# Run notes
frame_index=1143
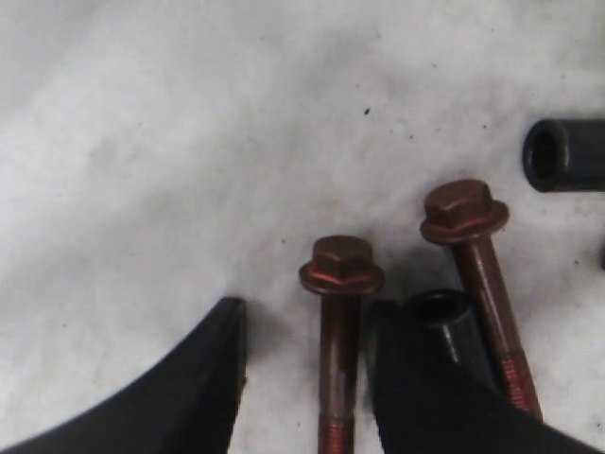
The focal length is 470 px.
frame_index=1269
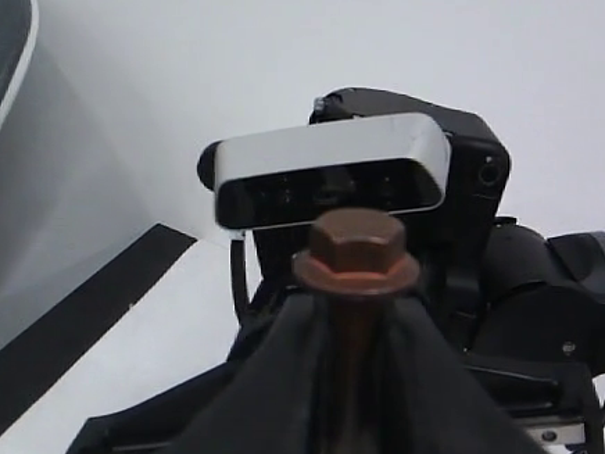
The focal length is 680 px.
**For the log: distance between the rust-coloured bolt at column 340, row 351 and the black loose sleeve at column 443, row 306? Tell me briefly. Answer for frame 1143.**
About 1 inch, straight-line.

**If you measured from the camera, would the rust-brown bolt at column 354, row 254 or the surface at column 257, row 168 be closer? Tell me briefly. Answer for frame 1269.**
Looks like the rust-brown bolt at column 354, row 254.

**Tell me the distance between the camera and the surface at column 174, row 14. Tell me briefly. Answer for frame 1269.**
Close to 26 inches.

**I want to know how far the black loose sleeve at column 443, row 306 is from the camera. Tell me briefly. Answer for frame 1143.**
I'd say 4 inches.

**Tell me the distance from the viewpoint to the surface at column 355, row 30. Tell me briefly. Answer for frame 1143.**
Maybe 4 inches.

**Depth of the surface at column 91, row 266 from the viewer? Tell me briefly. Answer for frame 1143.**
4 inches, roughly.

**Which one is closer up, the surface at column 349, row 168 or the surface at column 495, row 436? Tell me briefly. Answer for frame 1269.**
The surface at column 495, row 436 is nearer.

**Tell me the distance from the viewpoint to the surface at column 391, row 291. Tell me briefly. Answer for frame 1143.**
Roughly 5 inches from the viewpoint.

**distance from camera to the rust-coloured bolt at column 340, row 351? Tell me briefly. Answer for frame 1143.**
That's 4 inches.

